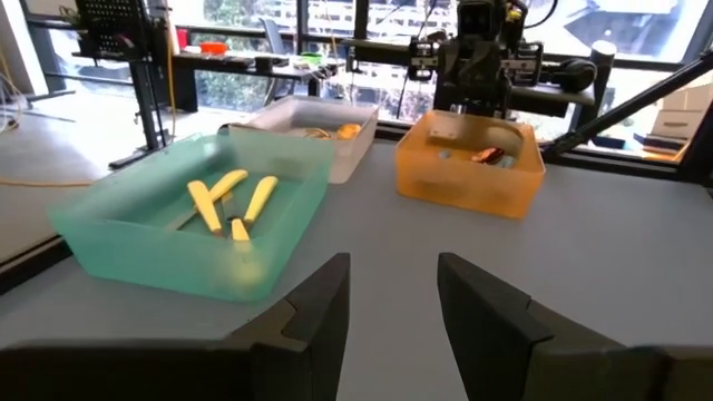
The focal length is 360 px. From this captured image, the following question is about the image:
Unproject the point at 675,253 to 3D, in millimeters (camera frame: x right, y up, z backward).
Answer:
(363, -56, -410)

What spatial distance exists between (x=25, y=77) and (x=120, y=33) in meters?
2.320

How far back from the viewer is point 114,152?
9.050ft

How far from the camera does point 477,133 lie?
0.648 m

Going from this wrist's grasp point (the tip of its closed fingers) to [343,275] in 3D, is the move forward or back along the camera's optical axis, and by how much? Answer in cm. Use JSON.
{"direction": "back", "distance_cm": 2.1}

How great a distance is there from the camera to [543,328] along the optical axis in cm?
6.3

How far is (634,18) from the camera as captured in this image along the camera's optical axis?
273.1 centimetres

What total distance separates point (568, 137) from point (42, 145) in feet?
11.817

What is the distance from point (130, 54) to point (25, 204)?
1.057m

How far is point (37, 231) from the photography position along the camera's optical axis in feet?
1.125

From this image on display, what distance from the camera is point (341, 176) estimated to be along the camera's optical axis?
0.511 metres

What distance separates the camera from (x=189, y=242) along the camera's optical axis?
0.886 feet

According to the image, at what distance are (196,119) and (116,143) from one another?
75.2cm

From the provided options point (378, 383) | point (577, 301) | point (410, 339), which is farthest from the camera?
point (577, 301)

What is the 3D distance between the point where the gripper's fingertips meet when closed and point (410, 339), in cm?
19.3

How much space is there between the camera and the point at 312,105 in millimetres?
728

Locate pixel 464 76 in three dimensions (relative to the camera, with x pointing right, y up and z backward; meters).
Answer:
(0.131, 0.162, -0.453)

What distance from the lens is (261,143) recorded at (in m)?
0.487

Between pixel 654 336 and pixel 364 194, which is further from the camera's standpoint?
pixel 364 194

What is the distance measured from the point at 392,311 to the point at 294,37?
346.7cm

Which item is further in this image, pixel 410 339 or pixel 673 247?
pixel 673 247

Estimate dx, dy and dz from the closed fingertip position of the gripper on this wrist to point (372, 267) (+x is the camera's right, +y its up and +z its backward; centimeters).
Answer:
(0.3, -4.3, -24.6)

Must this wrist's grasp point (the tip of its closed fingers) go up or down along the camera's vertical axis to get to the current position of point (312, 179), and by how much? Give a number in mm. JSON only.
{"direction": "up", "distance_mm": 46}

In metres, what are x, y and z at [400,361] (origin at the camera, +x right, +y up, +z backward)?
(0.030, -0.114, -0.261)

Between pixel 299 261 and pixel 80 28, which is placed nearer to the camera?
pixel 299 261

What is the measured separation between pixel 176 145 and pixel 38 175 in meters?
2.679

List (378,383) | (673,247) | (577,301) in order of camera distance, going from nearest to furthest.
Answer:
(378,383), (577,301), (673,247)
